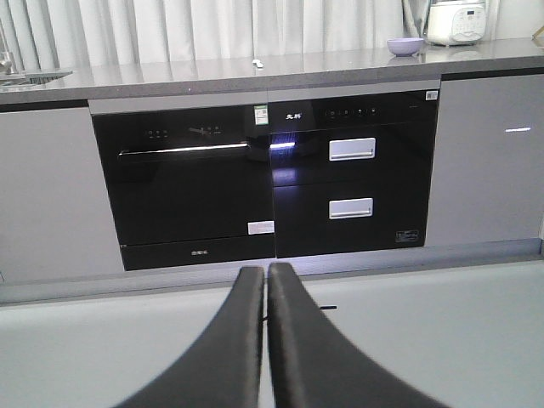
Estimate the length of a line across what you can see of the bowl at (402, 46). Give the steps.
Physical size ≈ 11.6 cm
Edge pixels: (388, 46), (421, 46)
Apparent size = 421 - 388 = 33 px
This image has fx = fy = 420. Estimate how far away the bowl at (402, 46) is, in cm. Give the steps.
Depth = focal length · physical size / apparent size = 420 · 11.6 / 33 = 147.6 cm
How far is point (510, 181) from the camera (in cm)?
159.2
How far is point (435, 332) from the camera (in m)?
1.45
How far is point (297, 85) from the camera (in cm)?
144.4
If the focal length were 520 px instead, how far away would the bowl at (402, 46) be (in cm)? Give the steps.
Depth = focal length · physical size / apparent size = 520 · 11.6 / 33 = 182.8 cm
